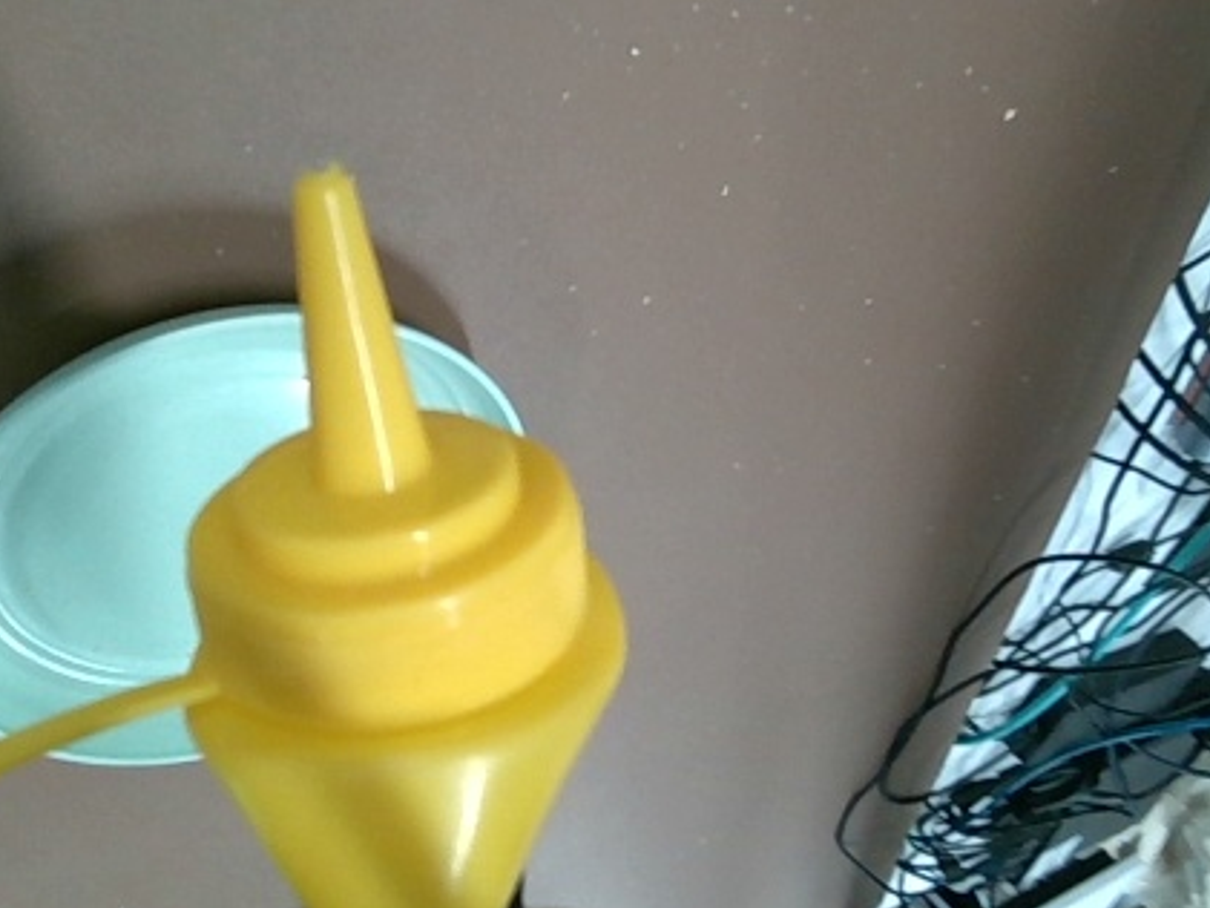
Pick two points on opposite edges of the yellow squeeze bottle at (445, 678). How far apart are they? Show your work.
Actual span ≈ 3.8 cm
Opposite edges: (197, 603), (593, 723)
Span in the image = sqrt((593 - 197)^2 + (723 - 603)^2) = 414 px
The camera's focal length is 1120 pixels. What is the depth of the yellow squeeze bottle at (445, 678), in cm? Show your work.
Distance from the camera = focal length * actual span / span in the image = 1120 * 3.8 / 414 = 10.3 cm
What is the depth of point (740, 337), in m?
0.442
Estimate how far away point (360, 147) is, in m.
0.313
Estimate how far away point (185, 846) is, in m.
0.501
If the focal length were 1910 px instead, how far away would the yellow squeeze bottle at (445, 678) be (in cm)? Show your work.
Distance from the camera = focal length * actual span / span in the image = 1910 * 3.8 / 414 = 17.5 cm
